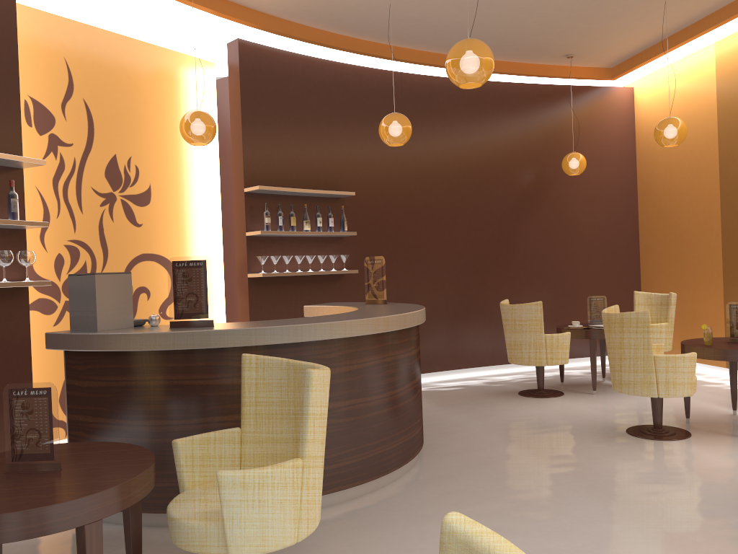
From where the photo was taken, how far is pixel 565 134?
28.3 ft

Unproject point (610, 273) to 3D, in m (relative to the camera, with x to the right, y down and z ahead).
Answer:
(3.32, -0.05, 8.80)

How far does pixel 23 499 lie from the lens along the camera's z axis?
2.10 meters

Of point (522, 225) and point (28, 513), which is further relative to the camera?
point (522, 225)

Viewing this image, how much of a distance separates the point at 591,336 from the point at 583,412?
1074mm

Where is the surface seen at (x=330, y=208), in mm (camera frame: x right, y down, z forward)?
(-426, -752, 7060)

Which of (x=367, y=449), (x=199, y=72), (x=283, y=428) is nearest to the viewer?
(x=283, y=428)

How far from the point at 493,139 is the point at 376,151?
172 centimetres

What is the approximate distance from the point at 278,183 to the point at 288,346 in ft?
11.4

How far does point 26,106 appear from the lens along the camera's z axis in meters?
5.51

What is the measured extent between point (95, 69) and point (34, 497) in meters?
4.97

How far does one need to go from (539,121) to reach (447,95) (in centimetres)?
138

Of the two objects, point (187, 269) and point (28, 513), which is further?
point (187, 269)

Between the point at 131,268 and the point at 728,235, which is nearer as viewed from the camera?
the point at 131,268

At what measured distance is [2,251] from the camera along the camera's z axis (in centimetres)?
438

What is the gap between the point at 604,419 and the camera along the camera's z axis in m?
5.64

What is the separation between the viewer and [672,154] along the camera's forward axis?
8179mm

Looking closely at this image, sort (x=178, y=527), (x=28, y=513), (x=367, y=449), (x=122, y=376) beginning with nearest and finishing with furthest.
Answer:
(x=28, y=513)
(x=178, y=527)
(x=122, y=376)
(x=367, y=449)

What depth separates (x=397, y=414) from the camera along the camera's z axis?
419 cm

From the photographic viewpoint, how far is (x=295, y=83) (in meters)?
6.96

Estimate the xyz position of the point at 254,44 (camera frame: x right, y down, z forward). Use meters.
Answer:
(-1.19, -2.41, 6.61)

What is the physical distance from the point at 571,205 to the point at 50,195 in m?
6.32

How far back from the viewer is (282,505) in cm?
239
